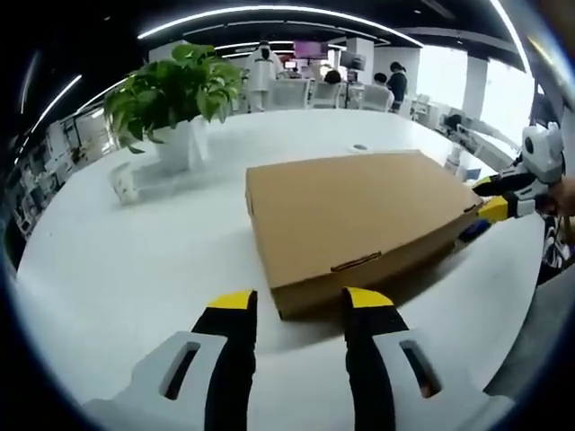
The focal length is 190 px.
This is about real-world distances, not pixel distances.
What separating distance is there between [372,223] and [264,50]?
8.863 feet

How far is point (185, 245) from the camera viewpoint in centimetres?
24.2

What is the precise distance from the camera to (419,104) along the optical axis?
3425mm

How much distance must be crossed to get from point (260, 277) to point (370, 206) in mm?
145

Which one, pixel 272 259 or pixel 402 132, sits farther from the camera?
pixel 402 132

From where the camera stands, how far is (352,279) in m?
0.13

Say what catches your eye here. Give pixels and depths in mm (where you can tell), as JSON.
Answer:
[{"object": "white table", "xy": [117, 269]}, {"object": "flat brown cardboard shoe box", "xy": [350, 220], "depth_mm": 145}, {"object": "potted plant", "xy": [175, 94], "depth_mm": 280}, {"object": "small cup", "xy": [123, 183]}]

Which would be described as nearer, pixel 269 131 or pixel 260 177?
pixel 260 177

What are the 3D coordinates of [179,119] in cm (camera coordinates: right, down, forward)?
(-25.0, -18.9, 32.2)

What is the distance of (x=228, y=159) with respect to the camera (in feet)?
1.48

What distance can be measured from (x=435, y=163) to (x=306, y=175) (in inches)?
8.77

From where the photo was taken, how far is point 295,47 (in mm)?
2336

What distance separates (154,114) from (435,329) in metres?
0.58

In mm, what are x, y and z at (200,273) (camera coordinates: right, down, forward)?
(-119, 83, 209)

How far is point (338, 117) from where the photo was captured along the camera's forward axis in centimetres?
80.8

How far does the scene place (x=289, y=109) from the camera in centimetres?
193.8

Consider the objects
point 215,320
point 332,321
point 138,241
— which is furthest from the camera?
point 138,241

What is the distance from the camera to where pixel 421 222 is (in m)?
0.14
